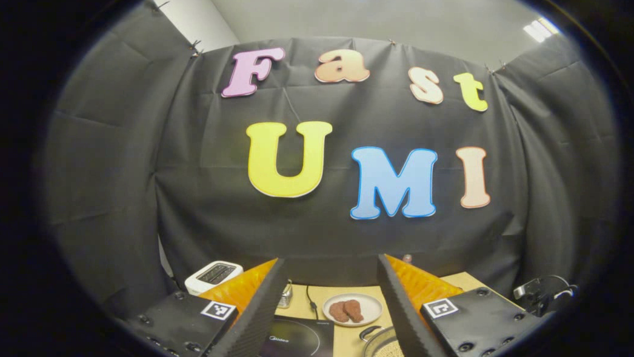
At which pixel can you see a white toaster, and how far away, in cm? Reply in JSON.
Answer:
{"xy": [214, 276], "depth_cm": 50.1}

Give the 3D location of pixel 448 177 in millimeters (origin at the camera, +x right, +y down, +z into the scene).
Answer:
(580, 0, 714)

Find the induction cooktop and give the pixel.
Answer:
(297, 348)

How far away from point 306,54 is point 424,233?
3.945 feet

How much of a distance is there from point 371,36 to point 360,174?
212.0cm

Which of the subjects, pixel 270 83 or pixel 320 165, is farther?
pixel 270 83

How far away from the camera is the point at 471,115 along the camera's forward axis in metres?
0.745

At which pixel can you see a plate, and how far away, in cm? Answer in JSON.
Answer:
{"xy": [351, 309], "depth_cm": 52.7}

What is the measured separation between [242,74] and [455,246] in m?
1.471

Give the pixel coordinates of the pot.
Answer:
(385,356)

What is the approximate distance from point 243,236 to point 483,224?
1.111 metres

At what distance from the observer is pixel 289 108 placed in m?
0.813

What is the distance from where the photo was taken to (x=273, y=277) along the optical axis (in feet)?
0.379

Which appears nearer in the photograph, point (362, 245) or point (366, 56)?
point (362, 245)

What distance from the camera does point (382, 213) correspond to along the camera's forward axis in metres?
0.734

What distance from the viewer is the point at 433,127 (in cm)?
75.3

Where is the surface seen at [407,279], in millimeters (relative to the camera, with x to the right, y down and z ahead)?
(57, 75, 99)

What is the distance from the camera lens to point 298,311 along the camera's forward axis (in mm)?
548

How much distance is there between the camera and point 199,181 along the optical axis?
75.9 cm

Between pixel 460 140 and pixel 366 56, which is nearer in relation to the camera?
pixel 460 140

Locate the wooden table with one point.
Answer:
(349, 356)

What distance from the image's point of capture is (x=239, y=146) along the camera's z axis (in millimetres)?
781
